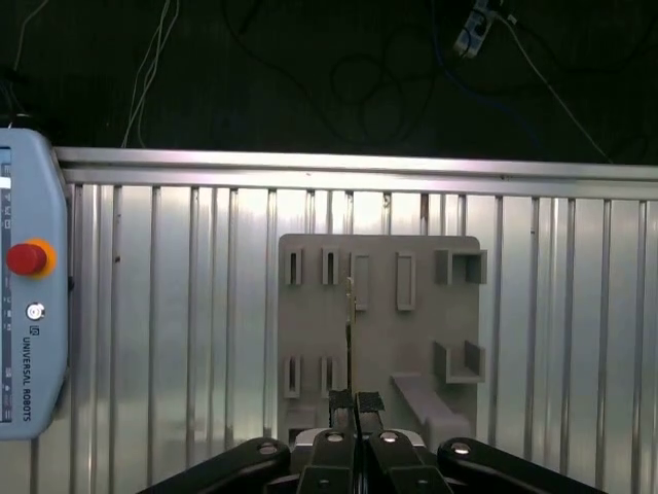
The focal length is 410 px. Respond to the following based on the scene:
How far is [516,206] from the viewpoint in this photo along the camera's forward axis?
16.97 inches

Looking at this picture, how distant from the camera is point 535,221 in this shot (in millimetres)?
432

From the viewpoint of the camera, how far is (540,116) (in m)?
1.28

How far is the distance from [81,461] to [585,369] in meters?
0.54

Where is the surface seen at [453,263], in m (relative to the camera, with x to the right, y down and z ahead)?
(0.131, 0.011, 0.422)

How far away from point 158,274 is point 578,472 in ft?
1.62

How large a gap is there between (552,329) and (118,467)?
0.48 metres

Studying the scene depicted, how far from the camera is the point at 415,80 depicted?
1.26m

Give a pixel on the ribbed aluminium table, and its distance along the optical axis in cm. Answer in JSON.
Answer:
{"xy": [186, 308], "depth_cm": 41.9}

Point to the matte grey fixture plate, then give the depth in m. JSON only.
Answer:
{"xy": [374, 354], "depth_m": 0.418}

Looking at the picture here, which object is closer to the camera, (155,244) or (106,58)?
(155,244)

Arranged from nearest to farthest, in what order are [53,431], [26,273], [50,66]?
[26,273] < [53,431] < [50,66]

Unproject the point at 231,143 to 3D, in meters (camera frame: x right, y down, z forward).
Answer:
(-0.291, -0.334, 1.242)

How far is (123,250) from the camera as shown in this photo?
417 mm

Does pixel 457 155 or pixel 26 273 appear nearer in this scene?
pixel 26 273

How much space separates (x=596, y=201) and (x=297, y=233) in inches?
12.71

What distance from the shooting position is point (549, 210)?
0.43m

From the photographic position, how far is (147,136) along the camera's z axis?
4.047 feet

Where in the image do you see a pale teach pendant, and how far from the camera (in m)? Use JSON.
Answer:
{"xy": [26, 330], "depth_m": 0.380}

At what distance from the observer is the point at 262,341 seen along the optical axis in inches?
16.62
